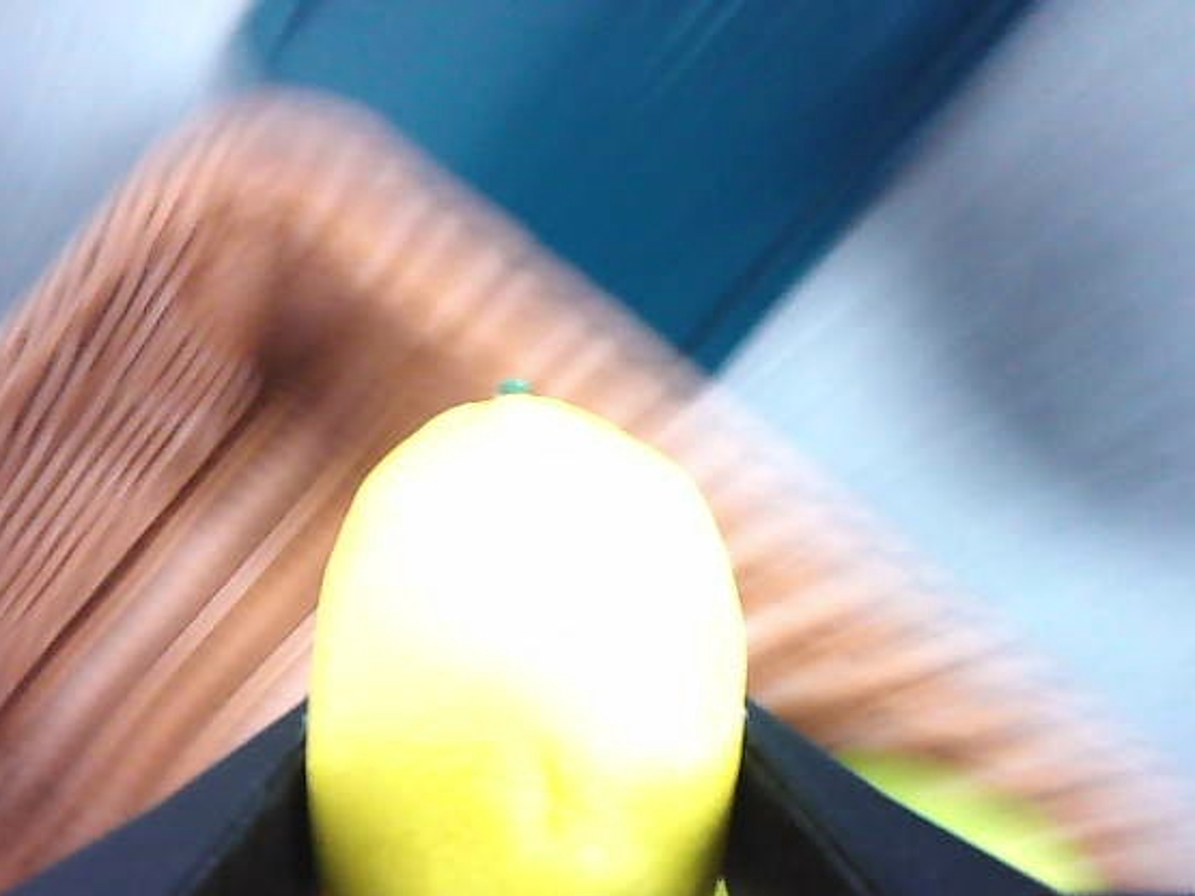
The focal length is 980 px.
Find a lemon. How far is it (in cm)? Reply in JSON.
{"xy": [528, 683], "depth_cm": 9.6}
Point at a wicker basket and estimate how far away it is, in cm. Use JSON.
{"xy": [67, 591], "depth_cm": 25.4}
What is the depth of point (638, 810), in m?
0.10
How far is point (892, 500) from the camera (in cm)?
28.8
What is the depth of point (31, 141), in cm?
27.6
